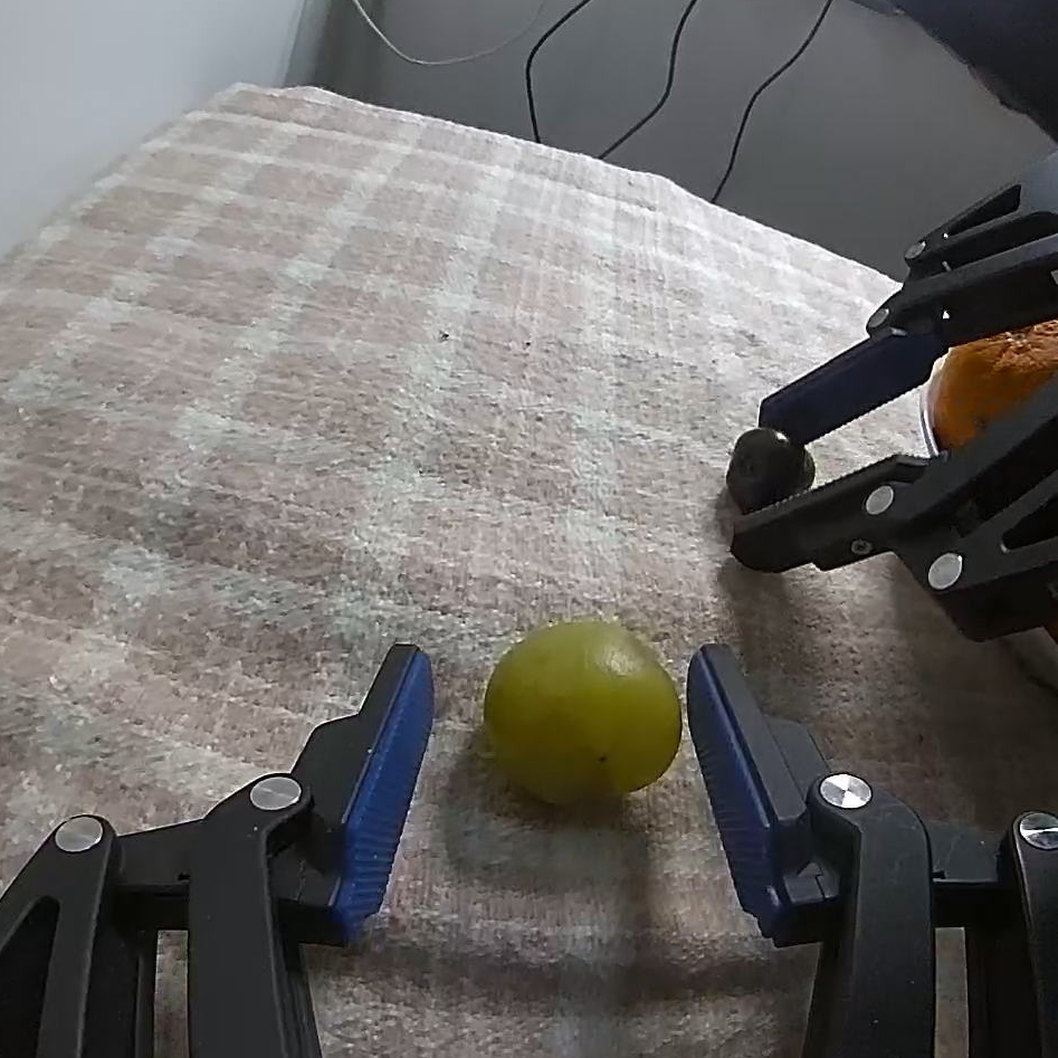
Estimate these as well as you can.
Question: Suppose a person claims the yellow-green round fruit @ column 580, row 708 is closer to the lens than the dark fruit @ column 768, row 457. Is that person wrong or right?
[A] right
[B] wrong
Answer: [A] right

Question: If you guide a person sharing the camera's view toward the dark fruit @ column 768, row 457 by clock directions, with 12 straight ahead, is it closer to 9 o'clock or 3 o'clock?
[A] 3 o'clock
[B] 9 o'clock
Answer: [A] 3 o'clock

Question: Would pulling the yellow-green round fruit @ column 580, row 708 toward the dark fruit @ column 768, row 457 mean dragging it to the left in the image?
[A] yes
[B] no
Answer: [B] no

